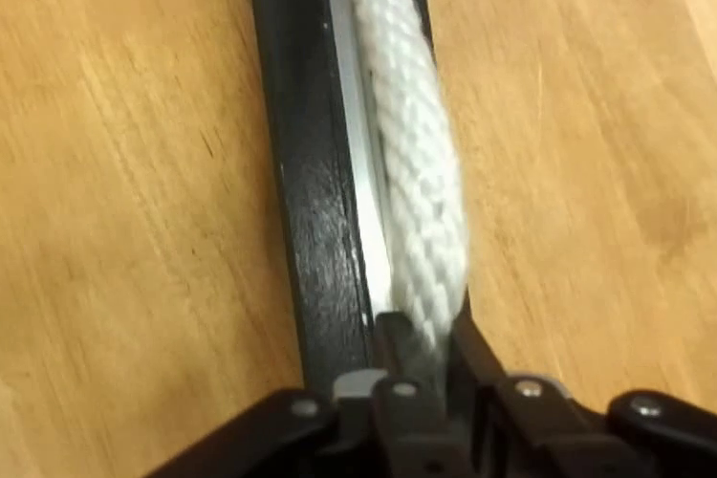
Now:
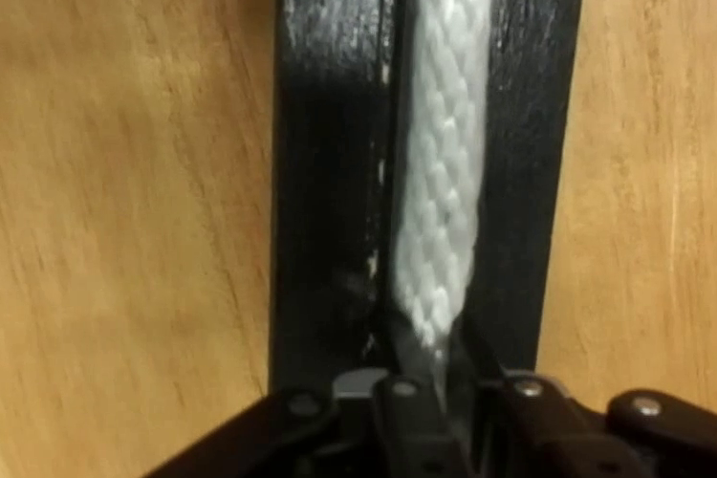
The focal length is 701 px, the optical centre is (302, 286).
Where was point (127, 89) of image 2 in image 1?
[187, 356]
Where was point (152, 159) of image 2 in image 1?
[208, 399]
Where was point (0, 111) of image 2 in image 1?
[104, 386]
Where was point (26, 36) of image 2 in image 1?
[119, 334]
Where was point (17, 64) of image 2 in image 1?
[114, 353]
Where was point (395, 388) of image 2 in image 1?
on the gripper
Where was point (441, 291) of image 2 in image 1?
moved
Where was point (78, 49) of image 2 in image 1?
[153, 336]
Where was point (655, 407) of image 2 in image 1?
on the gripper
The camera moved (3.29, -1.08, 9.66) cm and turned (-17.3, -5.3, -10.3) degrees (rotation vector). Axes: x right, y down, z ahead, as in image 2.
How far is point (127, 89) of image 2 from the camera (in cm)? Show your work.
Match in image 1: (187, 356)
Lens distortion: small
Without the rotation = (187, 356) rotated by (17.3, 5.3, 10.3) degrees = (260, 127)
Parallax in x = 260 - 127 = 133 px
Pixels from centre = 260 - 302 = -42 px
Depth = (focal length × move right - pixels from centre × move ahead) / parallax = (701 × 3.29 - (-42) × 9.66) / 133 = (2306.29 - (-405.72)) / 133 = 2712.01 / 133 = 20.4 cm
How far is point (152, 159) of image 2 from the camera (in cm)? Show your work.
Match in image 1: (208, 399)
Lens distortion: small
Without the rotation = (208, 399) rotated by (17.3, 5.3, 10.3) degrees = (274, 174)
Parallax in x = 274 - 152 = 122 px
Pixels from centre = 274 - 302 = -28 px
Depth = (focal length × move right - pixels from centre × move ahead) / parallax = (701 × 3.29 - (-28) × 9.66) / 122 = (2306.29 - (-270.48)) / 122 = 2576.77 / 122 = 21.1 cm
